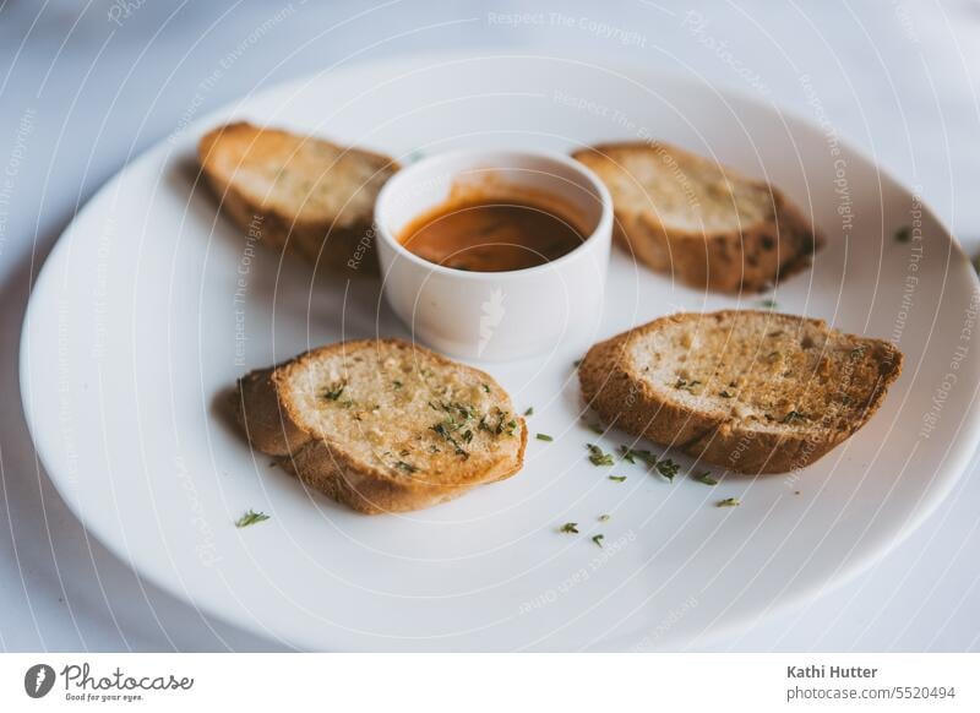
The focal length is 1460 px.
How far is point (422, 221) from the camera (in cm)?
44.5
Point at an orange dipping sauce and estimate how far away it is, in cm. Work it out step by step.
Location: (494, 234)
Opposite edges: (398, 237), (587, 232)
Apparent size = √((587 − 398)² + (237 − 232)²) = 189 px
Actual size ≈ 5.7 cm
Distance from the camera = focal length × actual size / apparent size = 1460 × 5.7 / 189 = 44.0 cm
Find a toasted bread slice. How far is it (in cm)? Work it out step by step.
Location: (741, 386)
Opposite edges: (582, 381), (886, 391)
Apparent size = √((886 − 582)² + (391 − 381)²) = 304 px
Actual size ≈ 8.3 cm
Distance from the camera = focal length × actual size / apparent size = 1460 × 8.3 / 304 = 39.9 cm
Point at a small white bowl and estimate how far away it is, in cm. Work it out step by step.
Location: (495, 295)
Opposite edges: (377, 241), (603, 276)
Apparent size = √((603 − 377)² + (276 − 241)²) = 229 px
Actual size ≈ 6.6 cm
Distance from the camera = focal length × actual size / apparent size = 1460 × 6.6 / 229 = 42.1 cm
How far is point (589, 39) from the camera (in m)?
0.563
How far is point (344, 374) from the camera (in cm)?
40.7
